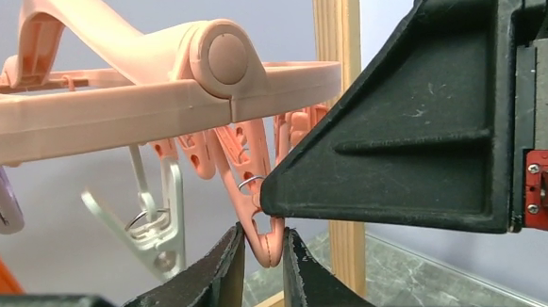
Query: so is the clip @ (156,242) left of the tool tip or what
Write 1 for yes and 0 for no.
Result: 1
